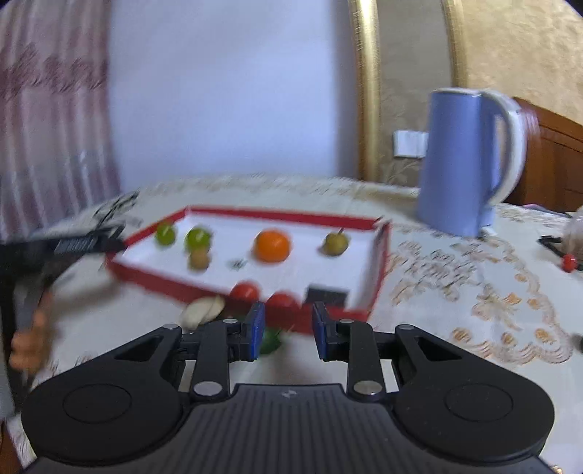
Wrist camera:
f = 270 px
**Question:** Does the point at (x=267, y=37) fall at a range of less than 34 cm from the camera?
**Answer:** no

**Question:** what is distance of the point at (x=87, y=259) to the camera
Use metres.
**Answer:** around 0.35 m

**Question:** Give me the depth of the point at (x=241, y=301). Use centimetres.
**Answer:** around 20 cm

